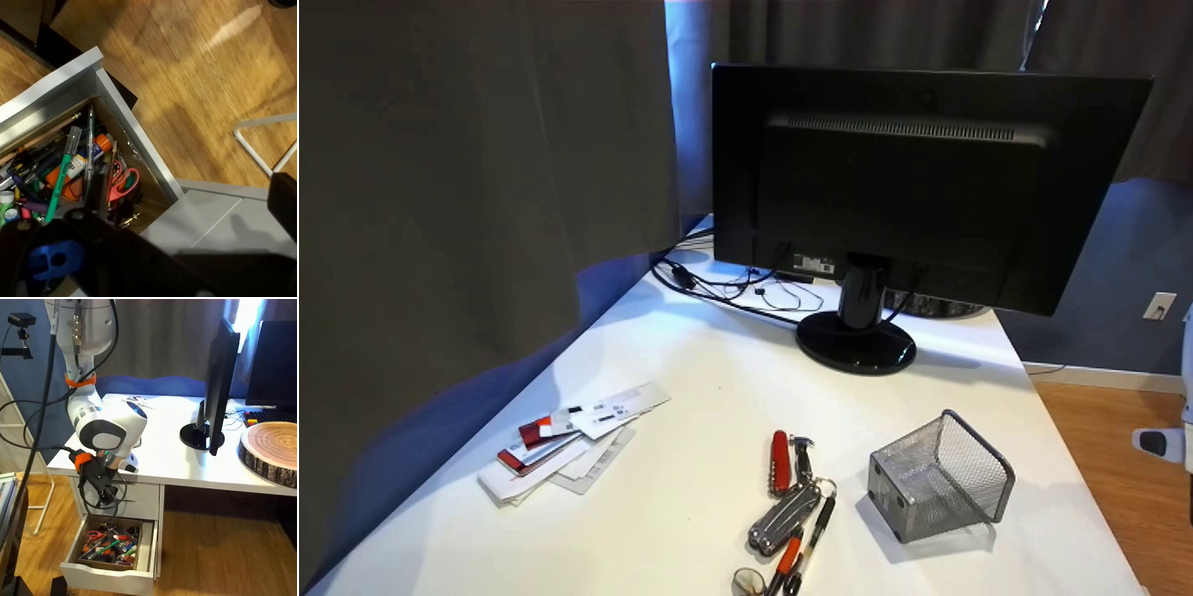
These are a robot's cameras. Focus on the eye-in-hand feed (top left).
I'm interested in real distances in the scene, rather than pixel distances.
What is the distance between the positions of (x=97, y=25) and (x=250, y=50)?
1.822ft

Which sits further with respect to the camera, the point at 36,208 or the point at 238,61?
the point at 238,61

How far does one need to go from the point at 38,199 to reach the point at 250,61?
3.126ft

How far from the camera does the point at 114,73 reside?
2.963ft

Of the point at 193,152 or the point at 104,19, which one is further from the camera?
the point at 193,152

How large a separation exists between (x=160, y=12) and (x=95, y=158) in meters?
0.711

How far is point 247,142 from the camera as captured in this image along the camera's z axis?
107.3cm

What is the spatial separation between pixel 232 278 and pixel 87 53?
0.340 m

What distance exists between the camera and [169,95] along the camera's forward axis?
966 millimetres

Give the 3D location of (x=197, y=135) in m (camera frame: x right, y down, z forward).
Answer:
(0.160, -0.042, 0.998)

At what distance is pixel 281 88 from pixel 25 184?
1.050 m

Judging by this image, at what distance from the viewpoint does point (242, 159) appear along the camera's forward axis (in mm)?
1068

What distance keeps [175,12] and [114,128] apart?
2.324 feet

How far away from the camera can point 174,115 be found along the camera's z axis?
969 mm

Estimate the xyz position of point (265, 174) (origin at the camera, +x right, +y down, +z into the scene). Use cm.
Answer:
(41.5, 9.4, 110.6)

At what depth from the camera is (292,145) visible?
3.770 feet

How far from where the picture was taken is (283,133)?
114.6 cm

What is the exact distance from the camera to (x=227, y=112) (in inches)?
41.56

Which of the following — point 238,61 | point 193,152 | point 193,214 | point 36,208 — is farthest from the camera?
point 238,61

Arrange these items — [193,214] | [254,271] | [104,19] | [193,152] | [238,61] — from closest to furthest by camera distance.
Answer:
[254,271]
[193,214]
[104,19]
[193,152]
[238,61]

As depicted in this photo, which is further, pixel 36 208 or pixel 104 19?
pixel 104 19

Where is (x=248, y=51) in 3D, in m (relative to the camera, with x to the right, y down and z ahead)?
(0.353, -0.345, 1.101)

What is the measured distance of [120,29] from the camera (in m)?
0.922
